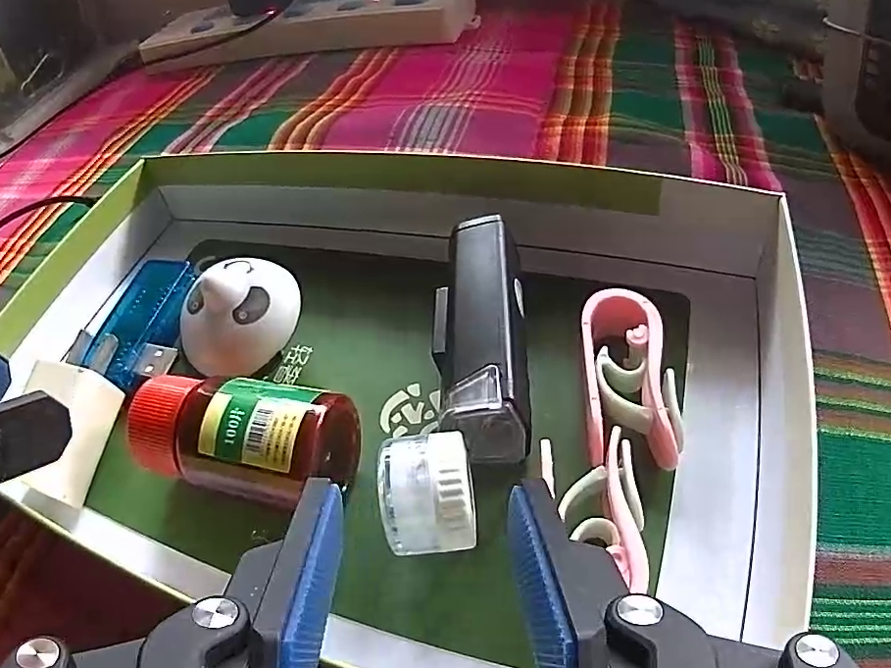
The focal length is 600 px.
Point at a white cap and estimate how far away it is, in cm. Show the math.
Pixel: (425, 486)
Opposite edges: (417, 436), (433, 553)
Size in pixels = sqrt((433 - 417)^2 + (553 - 436)^2) = 118 px
Physical size ≈ 2.6 cm
Depth = focal length * physical size / size in pixels = 600 * 2.6 / 118 = 13.2 cm
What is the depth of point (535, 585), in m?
0.092
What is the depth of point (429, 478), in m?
0.125
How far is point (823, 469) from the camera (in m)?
0.136
